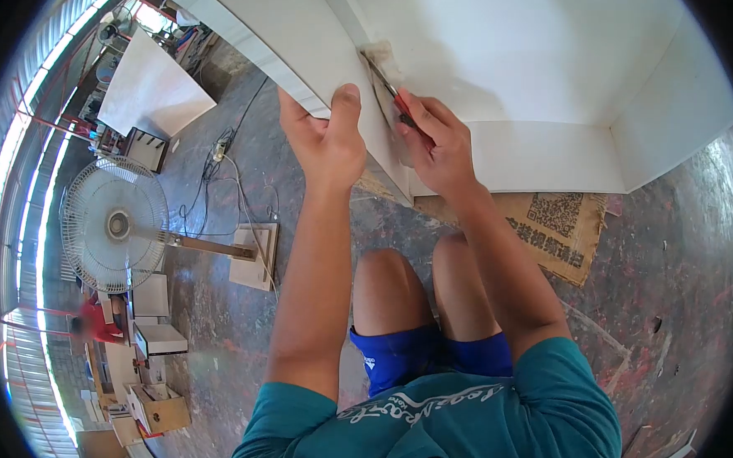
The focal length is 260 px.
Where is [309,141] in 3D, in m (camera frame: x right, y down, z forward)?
(-0.047, -0.072, 0.198)

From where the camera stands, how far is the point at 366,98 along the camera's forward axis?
10.98 inches

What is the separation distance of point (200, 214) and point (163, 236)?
0.98 metres

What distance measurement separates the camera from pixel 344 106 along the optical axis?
17.8 cm

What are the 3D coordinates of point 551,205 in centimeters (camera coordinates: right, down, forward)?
(33.6, -4.6, 37.5)

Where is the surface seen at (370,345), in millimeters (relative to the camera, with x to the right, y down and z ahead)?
(10, 255, 522)

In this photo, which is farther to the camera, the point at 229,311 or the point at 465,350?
the point at 229,311

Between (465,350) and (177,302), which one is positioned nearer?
(465,350)

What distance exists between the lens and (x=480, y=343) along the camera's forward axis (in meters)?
0.46

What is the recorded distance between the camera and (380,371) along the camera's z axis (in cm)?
50.5

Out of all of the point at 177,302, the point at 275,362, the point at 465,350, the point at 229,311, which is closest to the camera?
the point at 275,362

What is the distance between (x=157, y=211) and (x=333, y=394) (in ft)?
2.60

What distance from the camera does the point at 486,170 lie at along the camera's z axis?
419mm

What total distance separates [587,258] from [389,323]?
413 mm

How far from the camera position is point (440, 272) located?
18.77 inches

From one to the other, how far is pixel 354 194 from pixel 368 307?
602mm

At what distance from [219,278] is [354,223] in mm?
942

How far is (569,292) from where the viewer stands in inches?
23.98

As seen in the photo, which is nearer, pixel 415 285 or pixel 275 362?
pixel 275 362

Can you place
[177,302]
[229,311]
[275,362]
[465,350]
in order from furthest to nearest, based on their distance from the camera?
[177,302], [229,311], [465,350], [275,362]

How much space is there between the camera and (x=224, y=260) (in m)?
1.32

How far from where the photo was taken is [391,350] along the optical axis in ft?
1.63

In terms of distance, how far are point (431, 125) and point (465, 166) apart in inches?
2.55
